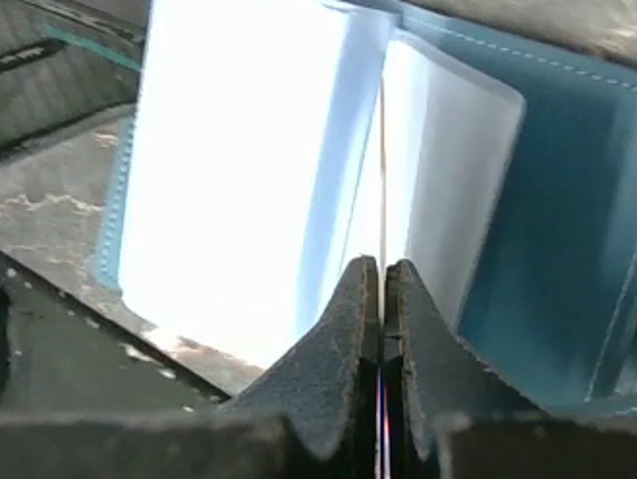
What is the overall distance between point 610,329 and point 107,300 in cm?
18.1

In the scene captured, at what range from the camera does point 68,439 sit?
3.6 cm

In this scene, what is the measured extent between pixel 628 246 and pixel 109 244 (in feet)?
0.570

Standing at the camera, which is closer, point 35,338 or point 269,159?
point 269,159

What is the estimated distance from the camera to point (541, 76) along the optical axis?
0.156 metres

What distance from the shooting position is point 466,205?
0.532 ft

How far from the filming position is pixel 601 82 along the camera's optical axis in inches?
5.83

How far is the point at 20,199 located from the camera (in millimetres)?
303

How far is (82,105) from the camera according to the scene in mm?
211

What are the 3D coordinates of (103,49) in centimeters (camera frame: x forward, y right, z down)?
(20.8, -5.8, -5.2)

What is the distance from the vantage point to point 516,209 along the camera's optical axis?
6.44 inches

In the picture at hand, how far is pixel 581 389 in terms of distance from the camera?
16.1 cm

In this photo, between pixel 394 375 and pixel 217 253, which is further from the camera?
pixel 217 253

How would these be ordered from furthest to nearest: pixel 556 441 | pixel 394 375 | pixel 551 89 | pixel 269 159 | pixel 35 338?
pixel 35 338, pixel 269 159, pixel 551 89, pixel 394 375, pixel 556 441

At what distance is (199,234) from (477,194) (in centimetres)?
8.1

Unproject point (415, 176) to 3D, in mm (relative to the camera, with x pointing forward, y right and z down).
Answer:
(168, 22, -14)

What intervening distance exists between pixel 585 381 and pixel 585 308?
16 millimetres

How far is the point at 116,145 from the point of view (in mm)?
258

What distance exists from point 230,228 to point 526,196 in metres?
0.079

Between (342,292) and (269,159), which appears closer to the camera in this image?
(342,292)

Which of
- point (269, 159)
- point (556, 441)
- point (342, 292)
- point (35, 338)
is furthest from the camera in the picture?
point (35, 338)

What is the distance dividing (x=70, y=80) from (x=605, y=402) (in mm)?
158

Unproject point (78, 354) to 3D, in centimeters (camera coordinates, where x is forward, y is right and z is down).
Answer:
(29.1, -8.8, 4.2)
